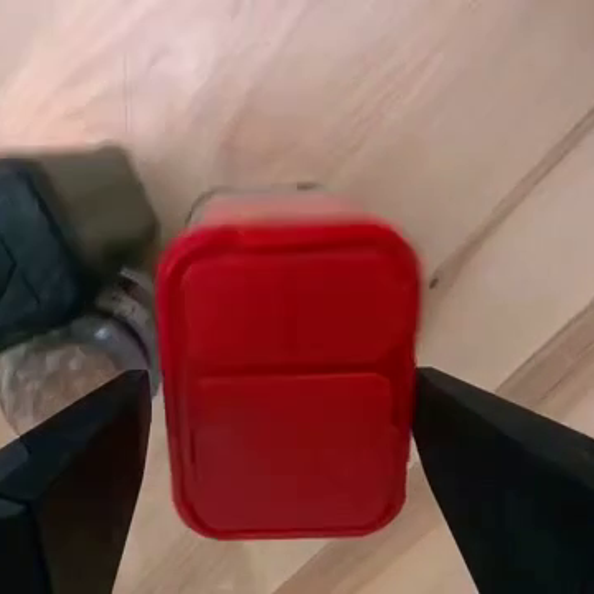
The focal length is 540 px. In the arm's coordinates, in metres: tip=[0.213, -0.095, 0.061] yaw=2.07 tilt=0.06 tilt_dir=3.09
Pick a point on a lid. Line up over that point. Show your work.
Lid: at (289, 296)
Where the gripper would land: (271, 395)
Error right in the picture ≈ 0.002 m
Error up in the picture ≈ 0.024 m
Picture right, in the arm's axes = (cos(yaw), sin(yaw)) = (cos(2.07), sin(2.07)) = (-0.479, 0.878)
Picture up, in the arm's axes = (-sin(yaw), cos(yaw)) = (-0.878, -0.479)
Move = error right × picture right + error up × picture up = 0.002 × (-0.479, 0.878) + 0.024 × (-0.878, -0.479) = (-0.022, -0.010) m
New position = tip + move = (0.213, -0.095) + (-0.022, -0.010) = (0.191, -0.105) m
Length of the move = √((-0.022)² + (-0.010)²) = 0.024 m
Lined up before moving (within 0.02 m)? 0.024 ≥ 0.02, so no
